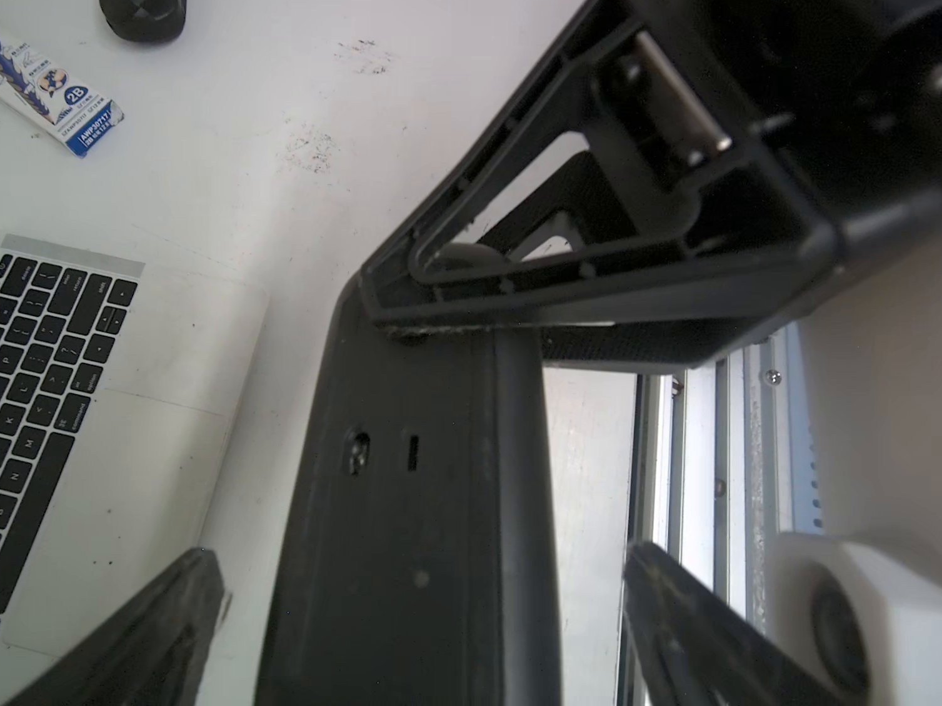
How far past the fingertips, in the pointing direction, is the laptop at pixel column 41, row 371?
Roughly 6.6 inches.

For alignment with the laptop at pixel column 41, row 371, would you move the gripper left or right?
Left.

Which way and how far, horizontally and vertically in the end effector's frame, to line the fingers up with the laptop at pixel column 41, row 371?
Left: 9.8 inches and down: 2.3 inches.

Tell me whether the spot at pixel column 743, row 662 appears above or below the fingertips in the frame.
Below.

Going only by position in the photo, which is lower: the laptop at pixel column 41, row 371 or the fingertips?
The fingertips.

